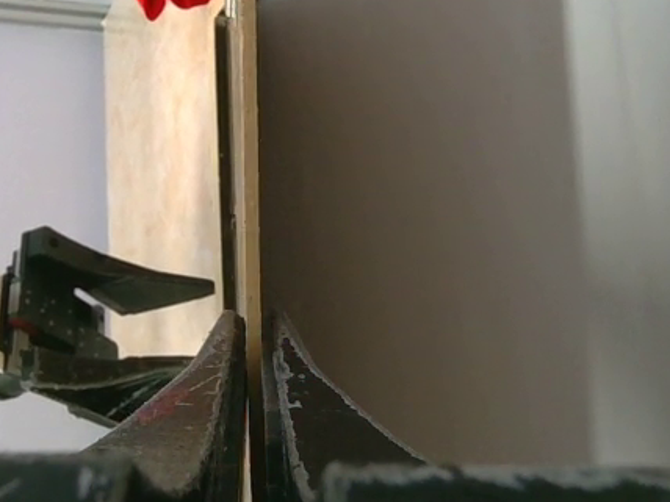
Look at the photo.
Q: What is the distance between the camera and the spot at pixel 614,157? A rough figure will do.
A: 184 millimetres.
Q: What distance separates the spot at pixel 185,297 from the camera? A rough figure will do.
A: 451 millimetres.
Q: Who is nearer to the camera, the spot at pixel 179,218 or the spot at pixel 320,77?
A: The spot at pixel 320,77.
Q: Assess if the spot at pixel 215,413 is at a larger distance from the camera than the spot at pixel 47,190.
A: No.
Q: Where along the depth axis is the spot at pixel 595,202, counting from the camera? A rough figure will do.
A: 190 millimetres.
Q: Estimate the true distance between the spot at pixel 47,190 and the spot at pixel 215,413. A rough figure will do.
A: 910 millimetres.
